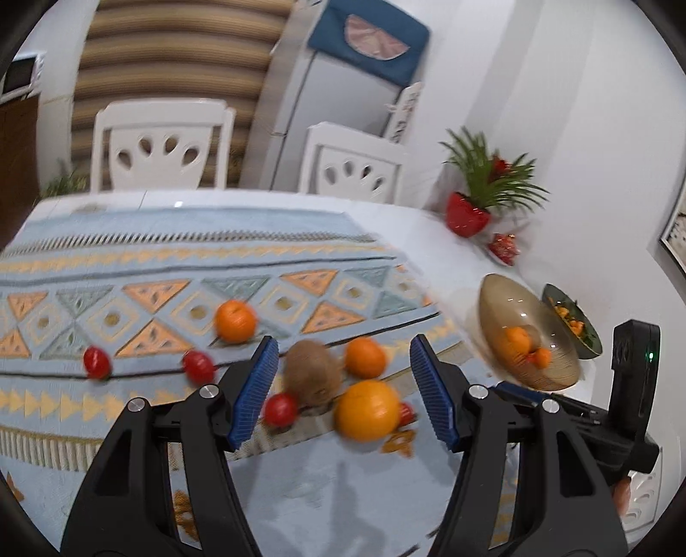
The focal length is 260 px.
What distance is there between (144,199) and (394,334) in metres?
0.488

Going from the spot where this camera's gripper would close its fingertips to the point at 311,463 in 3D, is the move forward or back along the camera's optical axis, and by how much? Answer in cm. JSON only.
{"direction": "forward", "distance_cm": 4.4}

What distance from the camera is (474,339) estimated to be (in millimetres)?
386

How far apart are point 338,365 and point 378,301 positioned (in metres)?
0.165

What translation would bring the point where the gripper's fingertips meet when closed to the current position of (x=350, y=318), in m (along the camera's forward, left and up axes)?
(0.190, -0.010, -0.019)

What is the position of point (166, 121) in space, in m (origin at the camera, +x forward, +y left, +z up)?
(0.435, 0.408, 0.356)

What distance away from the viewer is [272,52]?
1.107m

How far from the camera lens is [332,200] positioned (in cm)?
62.6

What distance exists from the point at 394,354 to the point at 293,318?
0.125 metres

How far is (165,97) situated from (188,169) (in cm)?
113.5

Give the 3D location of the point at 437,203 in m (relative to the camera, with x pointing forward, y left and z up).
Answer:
(0.867, -0.333, 0.250)

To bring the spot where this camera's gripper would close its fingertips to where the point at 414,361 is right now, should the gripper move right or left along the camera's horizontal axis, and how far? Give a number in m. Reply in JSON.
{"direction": "right", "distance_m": 0.031}

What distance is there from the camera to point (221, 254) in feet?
1.044

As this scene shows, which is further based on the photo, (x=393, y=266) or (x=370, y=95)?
(x=370, y=95)

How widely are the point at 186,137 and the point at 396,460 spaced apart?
718 millimetres

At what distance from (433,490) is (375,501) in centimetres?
6.1

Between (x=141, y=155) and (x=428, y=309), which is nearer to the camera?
(x=428, y=309)

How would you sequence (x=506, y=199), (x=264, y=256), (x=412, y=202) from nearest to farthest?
(x=264, y=256)
(x=506, y=199)
(x=412, y=202)

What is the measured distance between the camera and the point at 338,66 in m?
0.854

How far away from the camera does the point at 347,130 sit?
64.7cm

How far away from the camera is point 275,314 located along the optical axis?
0.285 metres

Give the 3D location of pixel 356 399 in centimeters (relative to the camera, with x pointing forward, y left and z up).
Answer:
(19.6, -1.1, -10.0)

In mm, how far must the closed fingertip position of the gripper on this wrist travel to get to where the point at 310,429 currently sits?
123

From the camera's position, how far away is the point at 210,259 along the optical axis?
0.304 metres

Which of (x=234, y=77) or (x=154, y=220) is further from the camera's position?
(x=234, y=77)

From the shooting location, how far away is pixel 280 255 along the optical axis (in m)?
0.359

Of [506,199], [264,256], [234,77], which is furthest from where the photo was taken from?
[234,77]
